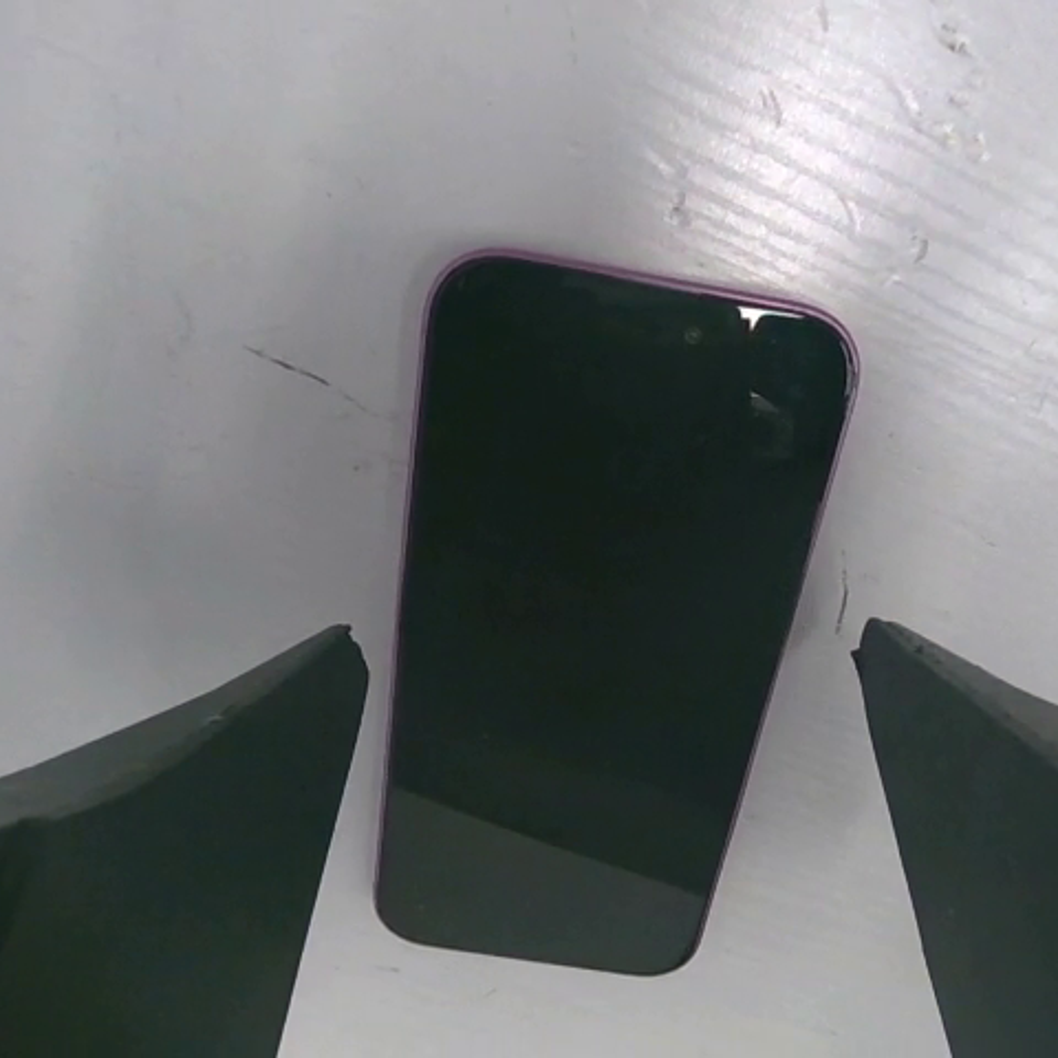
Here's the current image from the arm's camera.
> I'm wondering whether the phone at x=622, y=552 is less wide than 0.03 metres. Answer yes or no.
No.
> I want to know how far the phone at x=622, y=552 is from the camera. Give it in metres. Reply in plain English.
The phone at x=622, y=552 sits 0.156 metres from the camera.
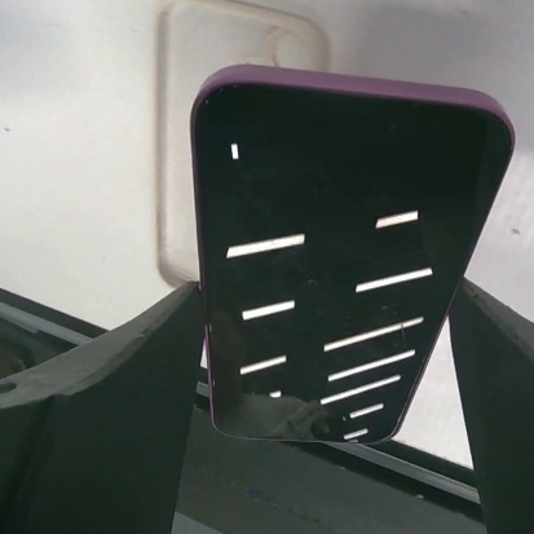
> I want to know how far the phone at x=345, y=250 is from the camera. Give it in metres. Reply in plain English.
The phone at x=345, y=250 sits 0.132 metres from the camera.
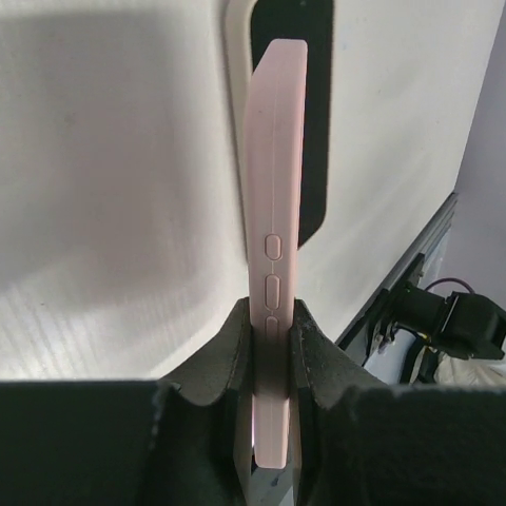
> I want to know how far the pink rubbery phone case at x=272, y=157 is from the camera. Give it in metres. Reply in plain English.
The pink rubbery phone case at x=272, y=157 sits 0.087 metres from the camera.
